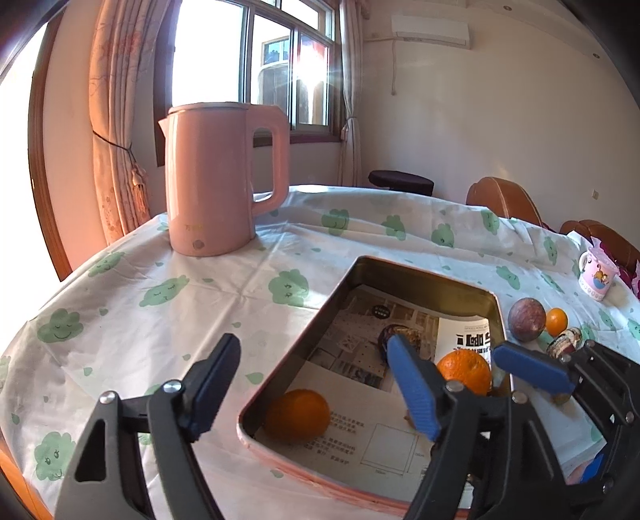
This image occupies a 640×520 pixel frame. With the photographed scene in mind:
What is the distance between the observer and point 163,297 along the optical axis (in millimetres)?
242

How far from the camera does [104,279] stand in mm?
228

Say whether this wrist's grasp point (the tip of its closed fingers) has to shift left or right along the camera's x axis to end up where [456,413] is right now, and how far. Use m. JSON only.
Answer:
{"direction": "right", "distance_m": 0.044}

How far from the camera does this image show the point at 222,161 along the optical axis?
0.918 feet

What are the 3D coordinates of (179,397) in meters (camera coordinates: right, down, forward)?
(-0.045, 0.041, 0.066)

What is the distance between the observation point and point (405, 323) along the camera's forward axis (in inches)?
8.72

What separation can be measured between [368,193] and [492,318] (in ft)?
0.979

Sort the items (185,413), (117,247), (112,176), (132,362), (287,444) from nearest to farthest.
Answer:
(185,413), (287,444), (132,362), (117,247), (112,176)

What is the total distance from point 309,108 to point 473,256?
1940 millimetres

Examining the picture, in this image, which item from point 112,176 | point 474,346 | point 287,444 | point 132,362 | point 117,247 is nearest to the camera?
point 287,444

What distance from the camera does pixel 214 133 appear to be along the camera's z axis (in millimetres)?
253

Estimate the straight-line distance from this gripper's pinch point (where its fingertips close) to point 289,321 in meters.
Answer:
0.096

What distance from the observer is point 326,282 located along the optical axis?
0.907ft

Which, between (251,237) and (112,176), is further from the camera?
(112,176)

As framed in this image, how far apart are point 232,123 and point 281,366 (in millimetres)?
289

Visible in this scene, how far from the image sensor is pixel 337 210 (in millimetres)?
396

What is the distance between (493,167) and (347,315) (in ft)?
8.330

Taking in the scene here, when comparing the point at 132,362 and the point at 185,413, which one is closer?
the point at 185,413

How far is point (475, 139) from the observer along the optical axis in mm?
1709

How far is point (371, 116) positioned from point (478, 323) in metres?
2.551

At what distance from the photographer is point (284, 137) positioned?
1.004 feet

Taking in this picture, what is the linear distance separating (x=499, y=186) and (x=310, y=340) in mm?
1570

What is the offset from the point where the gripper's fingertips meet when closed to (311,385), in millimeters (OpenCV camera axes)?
(-1, 46, 33)

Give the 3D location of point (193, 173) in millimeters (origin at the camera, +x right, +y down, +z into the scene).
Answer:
(-156, -131, 272)

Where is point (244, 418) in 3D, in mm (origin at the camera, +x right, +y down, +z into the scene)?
(-34, 72, 103)

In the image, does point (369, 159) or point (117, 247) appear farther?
point (369, 159)

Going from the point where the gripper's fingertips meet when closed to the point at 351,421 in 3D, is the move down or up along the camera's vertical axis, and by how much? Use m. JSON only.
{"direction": "down", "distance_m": 0.063}
